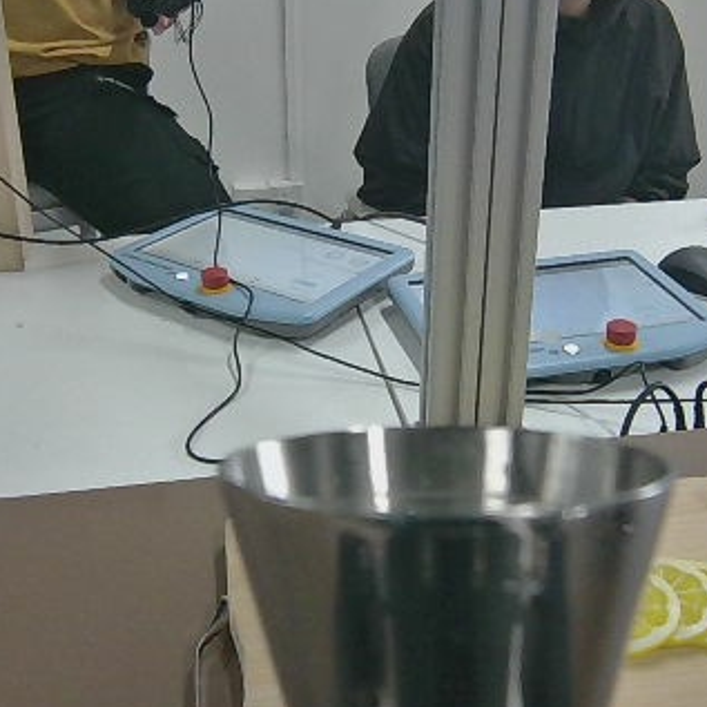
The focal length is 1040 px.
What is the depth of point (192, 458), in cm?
87.1
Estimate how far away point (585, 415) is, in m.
0.922
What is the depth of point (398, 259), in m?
1.159
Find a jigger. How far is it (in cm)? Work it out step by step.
Position in the image: (453, 685)
Opposite edges: (262, 618), (630, 618)
Size in the image = 630 - 262 = 368 px
True size ≈ 8.9 cm
Depth = focal length · true size / size in the image = 1040 · 8.9 / 368 = 25.2 cm
